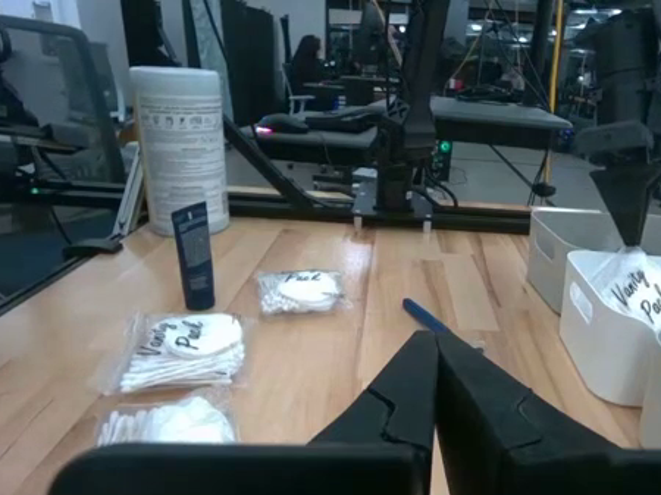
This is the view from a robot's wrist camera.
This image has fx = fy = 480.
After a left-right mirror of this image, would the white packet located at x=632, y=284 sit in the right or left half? Left
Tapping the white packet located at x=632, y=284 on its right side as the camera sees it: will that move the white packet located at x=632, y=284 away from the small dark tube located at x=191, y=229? No
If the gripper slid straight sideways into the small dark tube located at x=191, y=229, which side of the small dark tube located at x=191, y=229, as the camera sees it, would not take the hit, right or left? Left
